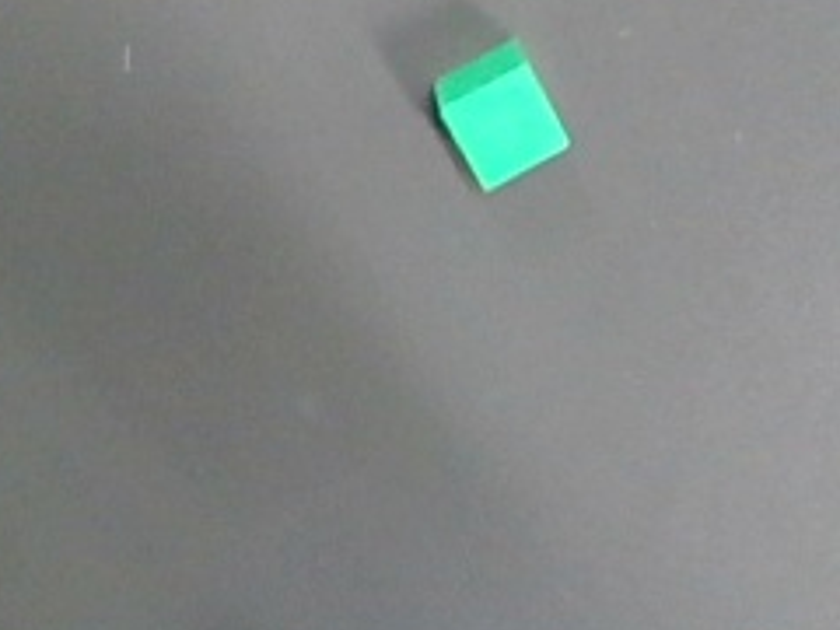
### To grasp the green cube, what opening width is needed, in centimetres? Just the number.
3.8

